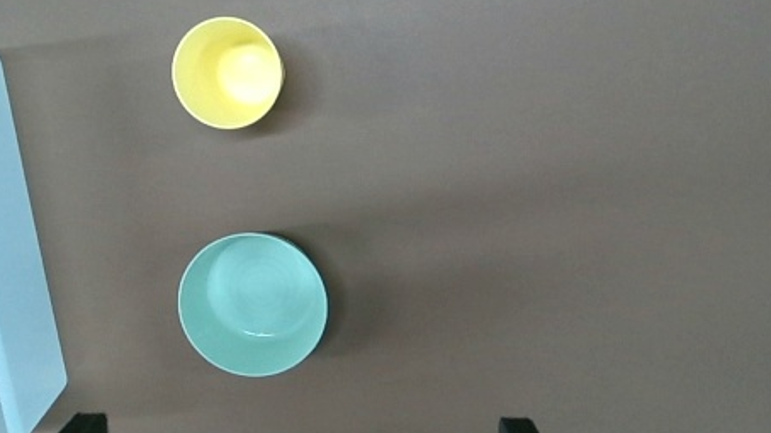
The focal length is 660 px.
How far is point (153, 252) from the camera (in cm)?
57.0
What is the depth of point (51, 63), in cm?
54.2
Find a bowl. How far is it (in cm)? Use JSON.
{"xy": [253, 304], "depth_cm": 57.1}
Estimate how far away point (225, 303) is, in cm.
57.0
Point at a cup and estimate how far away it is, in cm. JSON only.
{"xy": [228, 73], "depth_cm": 52.5}
